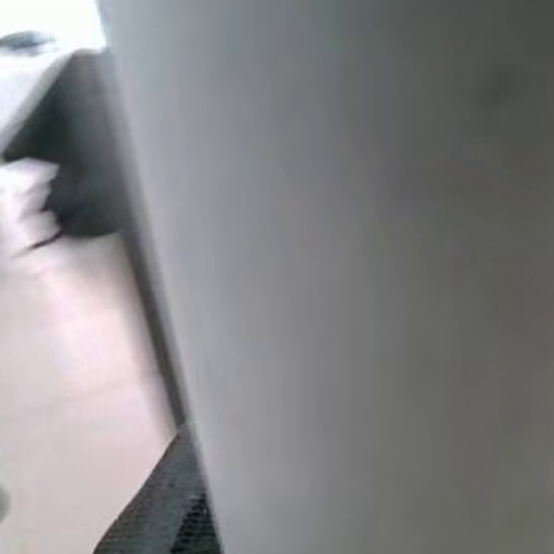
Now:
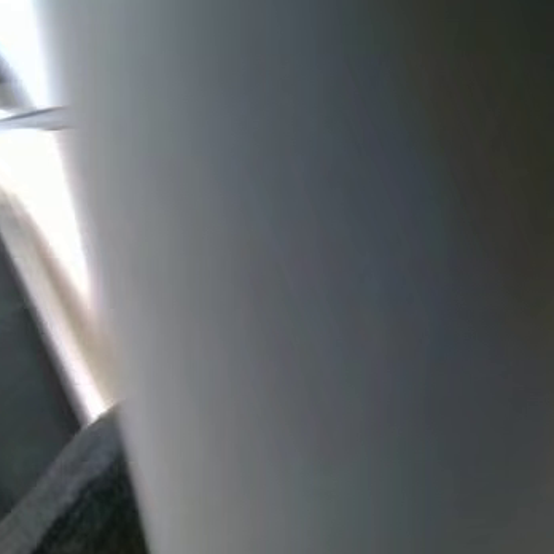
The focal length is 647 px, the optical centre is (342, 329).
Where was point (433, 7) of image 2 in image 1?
out of view
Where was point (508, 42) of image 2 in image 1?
out of view
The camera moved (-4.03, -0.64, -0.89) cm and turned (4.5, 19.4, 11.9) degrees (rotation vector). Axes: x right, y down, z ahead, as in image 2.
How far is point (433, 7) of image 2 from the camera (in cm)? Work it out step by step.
Match in image 1: out of view, so can't triangulate
Estimated depth ≈ 3.7 cm
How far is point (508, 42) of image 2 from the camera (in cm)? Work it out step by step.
Match in image 1: out of view, so can't triangulate
Estimated depth ≈ 3.8 cm
